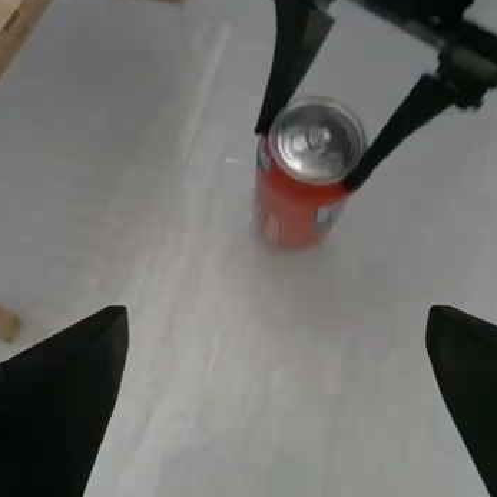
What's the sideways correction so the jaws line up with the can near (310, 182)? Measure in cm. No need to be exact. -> Something like 4 centimetres right.
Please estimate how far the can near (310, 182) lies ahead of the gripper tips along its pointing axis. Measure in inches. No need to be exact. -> Looks like 7 inches.
